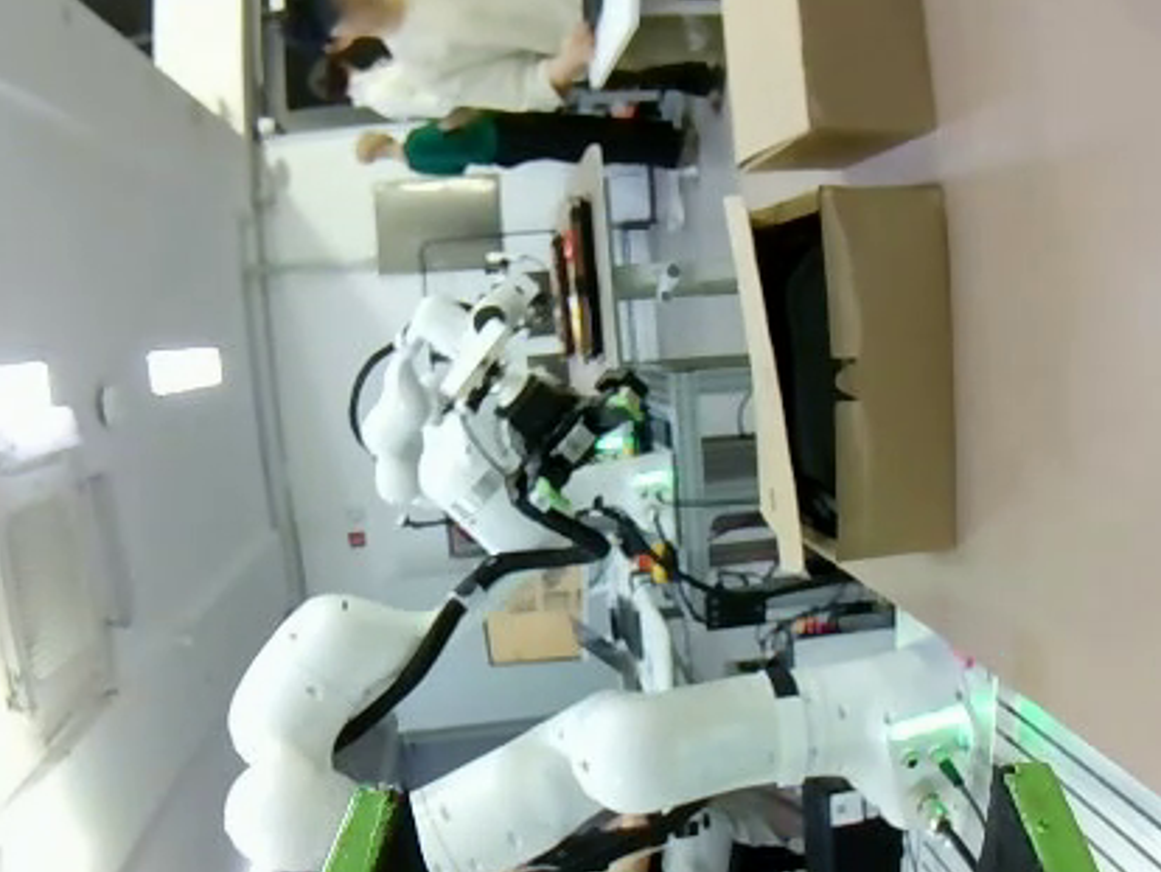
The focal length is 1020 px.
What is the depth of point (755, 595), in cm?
251.2
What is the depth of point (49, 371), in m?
2.84
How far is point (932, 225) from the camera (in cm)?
61.9
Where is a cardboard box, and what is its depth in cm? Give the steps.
Position in the image: (873, 379)
Edges: (832, 185), (875, 556)
Size in pixels = sqrt((875 - 832)^2 + (556 - 185)^2) = 373 px
True size: about 23.9 cm
Distance = focal length * true size / size in pixels = 1020 * 23.9 / 373 = 65.4 cm
